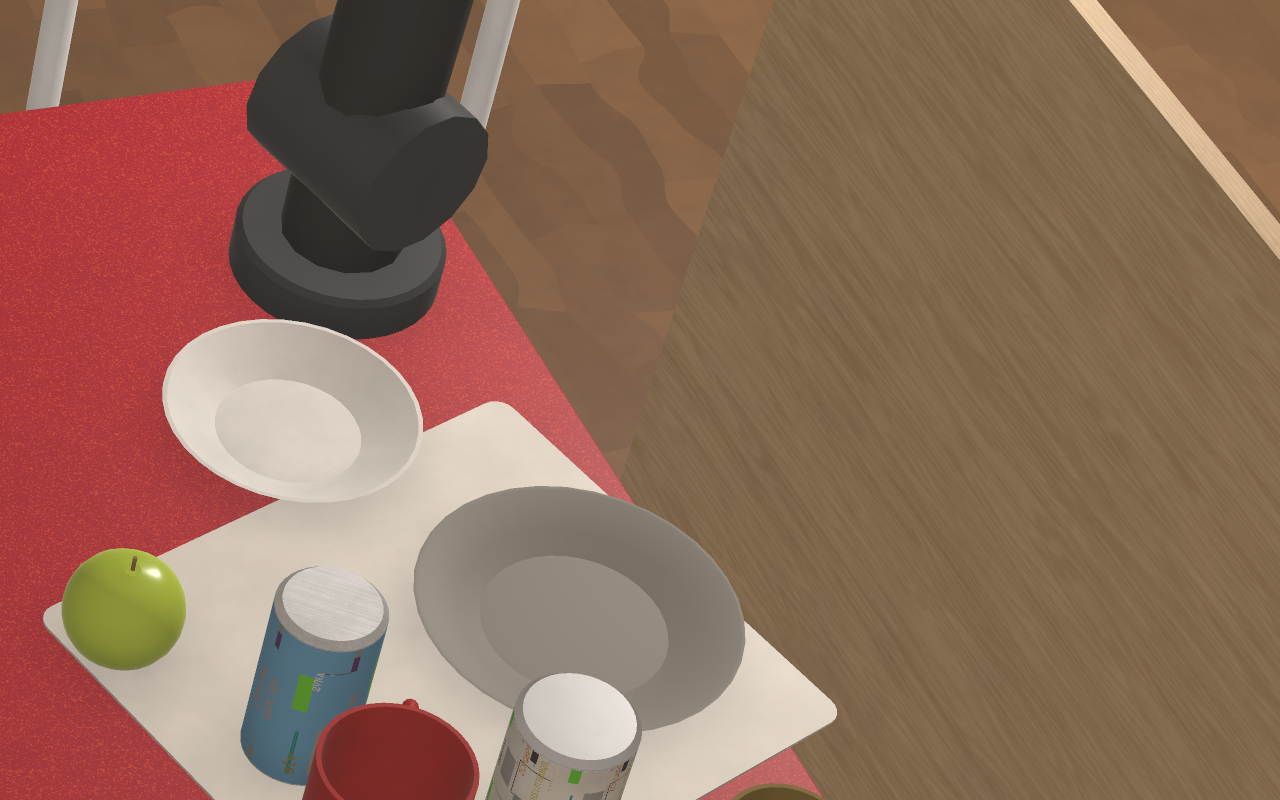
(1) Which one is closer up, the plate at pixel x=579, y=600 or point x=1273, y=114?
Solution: plate at pixel x=579, y=600
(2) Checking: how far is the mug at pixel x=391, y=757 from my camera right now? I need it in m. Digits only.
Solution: 2.42
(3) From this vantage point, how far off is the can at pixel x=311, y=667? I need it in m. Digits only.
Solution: 2.41
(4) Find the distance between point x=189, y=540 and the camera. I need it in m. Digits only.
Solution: 2.61
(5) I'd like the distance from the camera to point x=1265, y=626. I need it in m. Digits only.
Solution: 2.75
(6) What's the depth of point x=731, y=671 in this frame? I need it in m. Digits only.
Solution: 2.60
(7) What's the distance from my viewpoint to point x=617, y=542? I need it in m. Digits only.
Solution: 2.68
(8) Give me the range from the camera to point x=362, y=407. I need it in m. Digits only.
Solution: 2.72
